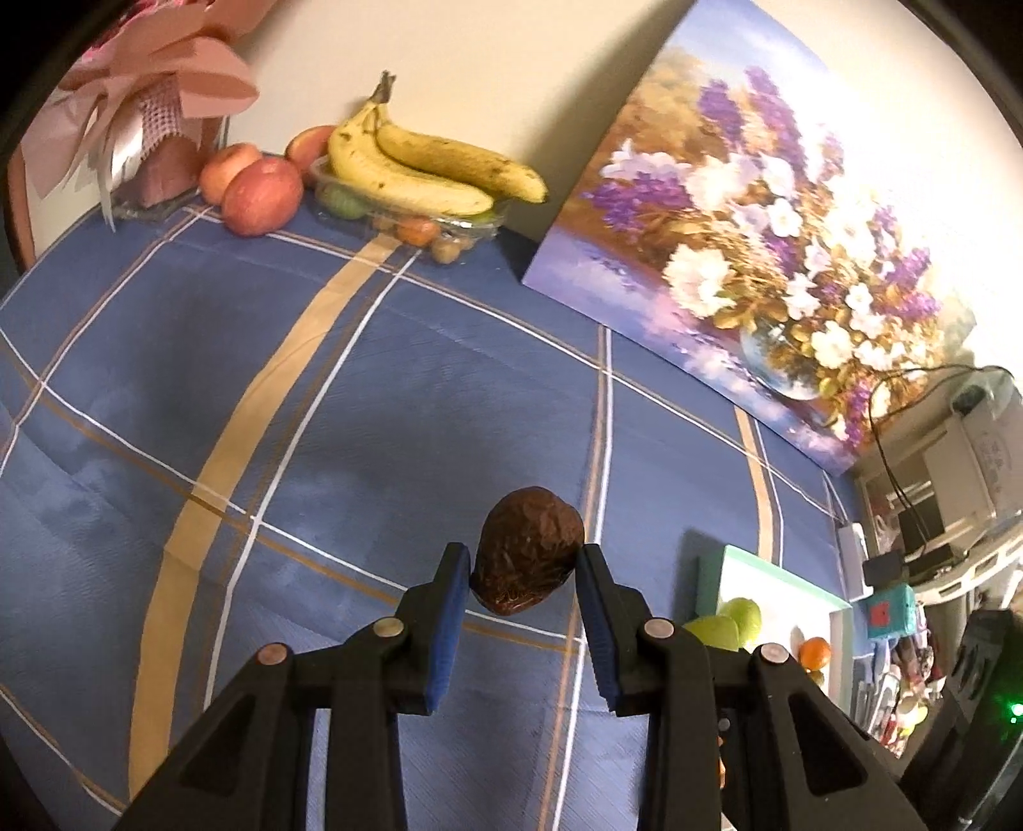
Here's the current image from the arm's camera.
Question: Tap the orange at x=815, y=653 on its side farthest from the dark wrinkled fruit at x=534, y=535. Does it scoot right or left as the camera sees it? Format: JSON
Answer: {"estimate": "left"}

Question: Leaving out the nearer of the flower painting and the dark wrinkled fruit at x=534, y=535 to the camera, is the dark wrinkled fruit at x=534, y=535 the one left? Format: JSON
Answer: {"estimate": "no"}

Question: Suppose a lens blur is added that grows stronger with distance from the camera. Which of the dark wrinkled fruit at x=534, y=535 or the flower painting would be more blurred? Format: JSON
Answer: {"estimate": "the flower painting"}

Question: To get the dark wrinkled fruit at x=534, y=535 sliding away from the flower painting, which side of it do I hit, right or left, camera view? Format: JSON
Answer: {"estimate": "right"}

